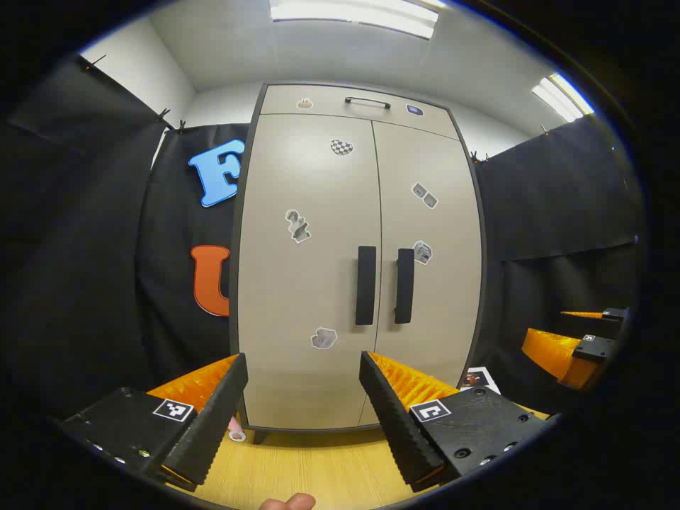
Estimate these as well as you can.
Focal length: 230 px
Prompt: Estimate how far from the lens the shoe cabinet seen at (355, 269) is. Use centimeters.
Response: 38.8 cm.

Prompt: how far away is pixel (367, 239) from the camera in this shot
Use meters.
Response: 0.396 m.

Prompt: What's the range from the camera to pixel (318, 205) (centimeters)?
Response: 38.6 cm.

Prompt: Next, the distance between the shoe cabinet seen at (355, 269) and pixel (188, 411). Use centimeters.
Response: 34.9 cm.

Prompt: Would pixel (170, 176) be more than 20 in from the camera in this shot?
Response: Yes.

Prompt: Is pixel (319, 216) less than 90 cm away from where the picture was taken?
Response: Yes.

